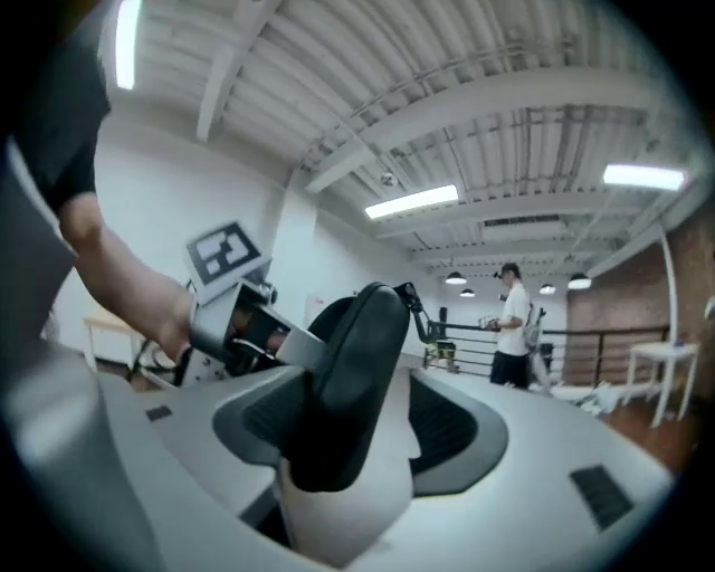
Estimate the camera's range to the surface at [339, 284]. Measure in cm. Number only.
314
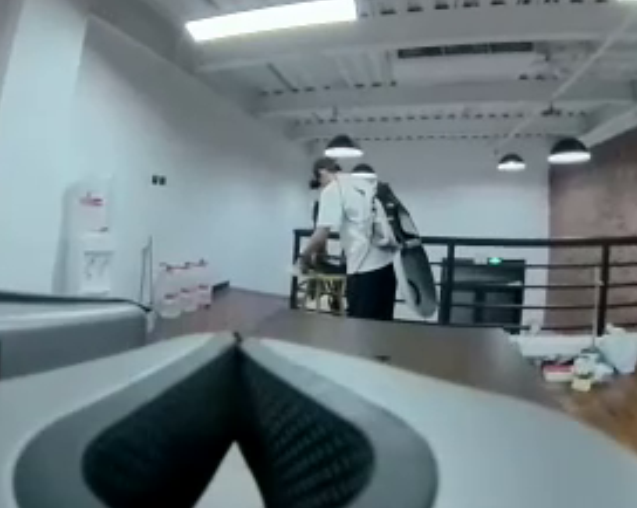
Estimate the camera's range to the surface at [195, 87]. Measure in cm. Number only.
355
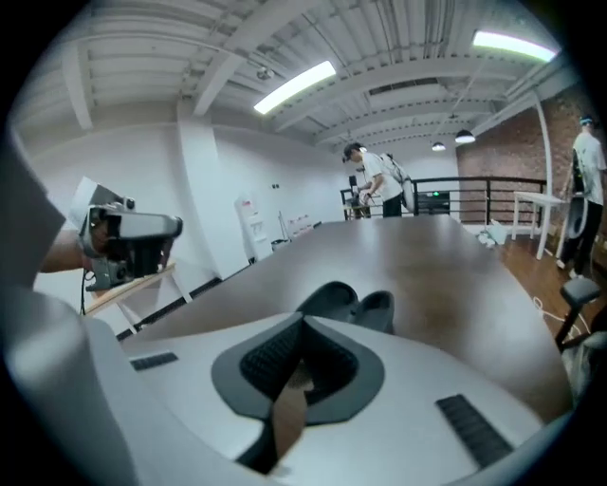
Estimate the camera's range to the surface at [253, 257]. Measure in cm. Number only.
271
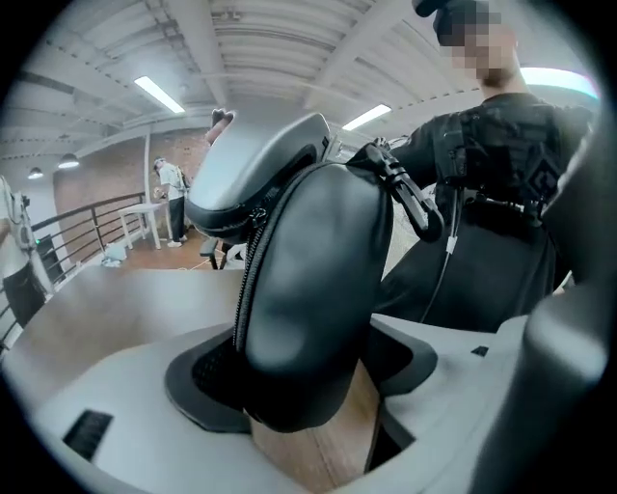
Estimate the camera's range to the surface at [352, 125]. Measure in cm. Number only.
235
